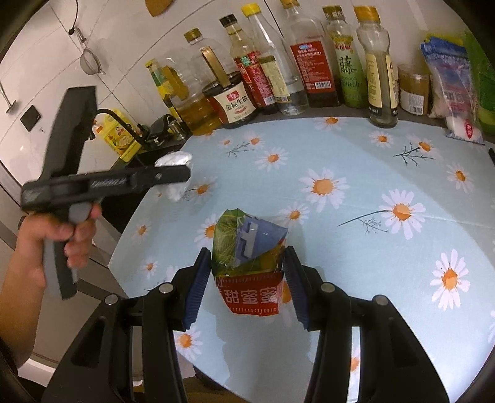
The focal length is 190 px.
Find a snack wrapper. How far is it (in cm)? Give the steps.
Location: (248, 244)
Edge pixels: (212, 259), (281, 265)
Span in pixels = √((281 - 212)² + (265 - 259)²) = 69 px
Actual span ≈ 4.3 cm
Distance from the camera = focal length × actual span / span in pixels = 190 × 4.3 / 69 = 11.8 cm
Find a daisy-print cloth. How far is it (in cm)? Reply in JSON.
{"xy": [390, 213], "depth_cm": 16.3}
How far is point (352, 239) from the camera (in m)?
0.172
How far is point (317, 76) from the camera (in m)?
0.274
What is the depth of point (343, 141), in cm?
25.3
